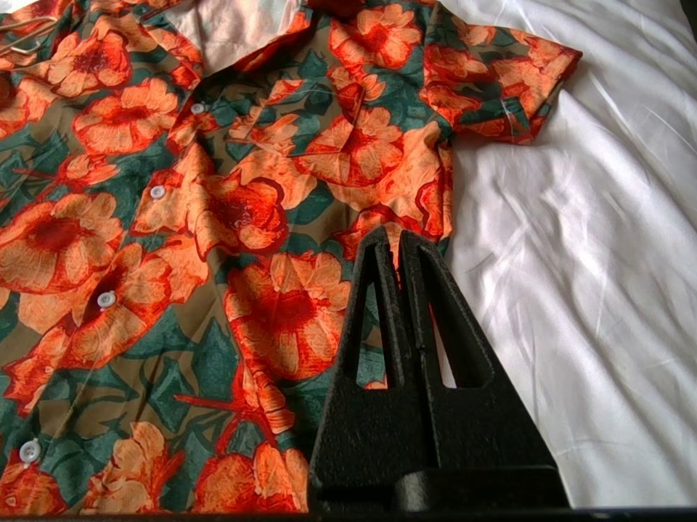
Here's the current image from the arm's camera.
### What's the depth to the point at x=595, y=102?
The depth is 43.9 centimetres.

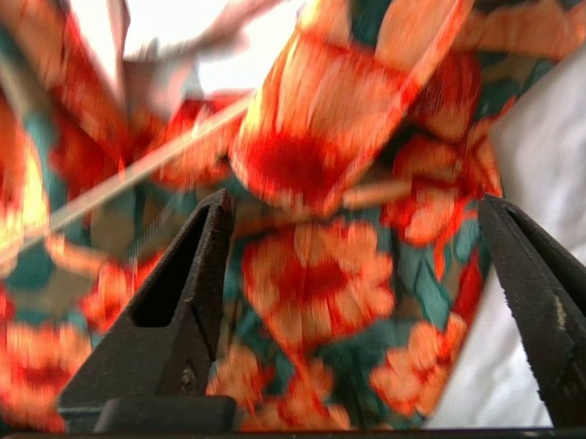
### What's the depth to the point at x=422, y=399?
The depth is 30.9 centimetres.

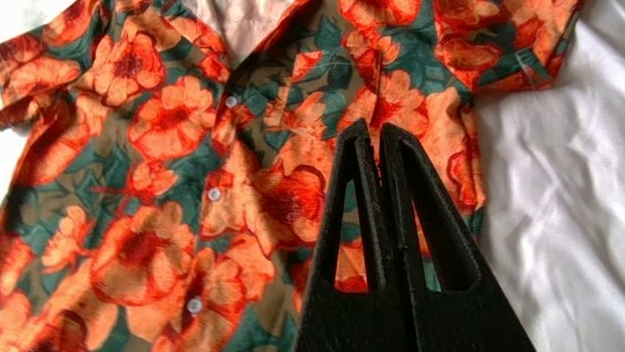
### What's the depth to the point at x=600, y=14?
The depth is 45.2 centimetres.

